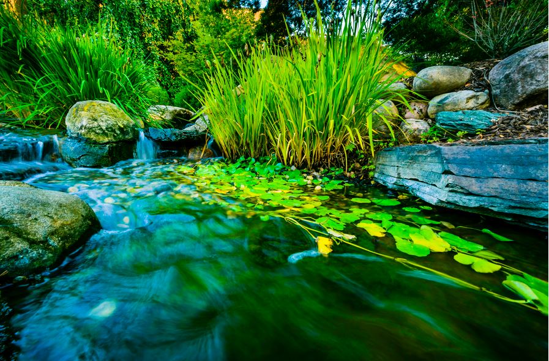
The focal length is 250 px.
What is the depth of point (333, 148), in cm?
116.9
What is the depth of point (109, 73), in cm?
169.3
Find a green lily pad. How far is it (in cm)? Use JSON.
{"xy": [477, 263], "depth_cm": 56.1}
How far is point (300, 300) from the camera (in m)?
0.518
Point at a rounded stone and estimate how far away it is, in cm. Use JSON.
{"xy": [100, 122], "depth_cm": 139.5}
